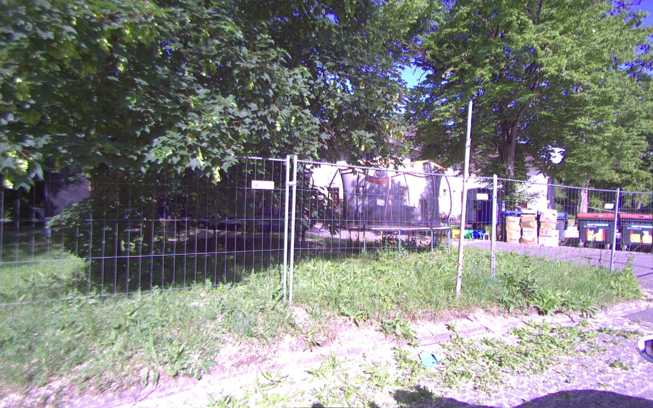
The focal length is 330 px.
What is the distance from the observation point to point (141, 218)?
204 inches

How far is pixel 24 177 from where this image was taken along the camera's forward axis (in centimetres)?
252

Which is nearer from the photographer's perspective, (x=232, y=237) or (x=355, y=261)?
(x=355, y=261)

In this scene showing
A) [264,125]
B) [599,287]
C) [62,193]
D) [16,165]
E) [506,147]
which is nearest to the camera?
[16,165]

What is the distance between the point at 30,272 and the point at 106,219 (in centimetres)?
237

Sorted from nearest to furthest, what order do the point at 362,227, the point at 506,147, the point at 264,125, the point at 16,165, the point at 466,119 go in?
the point at 16,165
the point at 264,125
the point at 466,119
the point at 362,227
the point at 506,147

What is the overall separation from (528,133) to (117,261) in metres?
19.5

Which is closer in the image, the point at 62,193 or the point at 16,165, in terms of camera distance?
the point at 16,165

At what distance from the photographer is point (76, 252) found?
4349 millimetres

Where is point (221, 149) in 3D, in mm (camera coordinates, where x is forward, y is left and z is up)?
(3295, 1061, 537)

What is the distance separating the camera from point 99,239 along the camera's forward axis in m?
4.52

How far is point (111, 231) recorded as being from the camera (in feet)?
15.0

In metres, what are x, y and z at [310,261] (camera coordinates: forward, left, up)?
(6.77, 0.38, -1.06)

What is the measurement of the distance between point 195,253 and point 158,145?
20.1 feet

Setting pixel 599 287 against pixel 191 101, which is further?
pixel 599 287

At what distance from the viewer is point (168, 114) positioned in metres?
2.96

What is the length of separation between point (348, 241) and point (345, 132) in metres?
7.16

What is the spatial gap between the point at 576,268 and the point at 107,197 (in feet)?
27.5

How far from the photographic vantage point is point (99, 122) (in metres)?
2.88

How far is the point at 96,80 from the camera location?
2908 mm

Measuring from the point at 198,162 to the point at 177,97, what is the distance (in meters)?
0.65

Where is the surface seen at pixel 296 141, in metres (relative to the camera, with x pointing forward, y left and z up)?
(4.54, 0.44, 0.84)

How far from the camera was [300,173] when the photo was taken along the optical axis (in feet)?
27.6
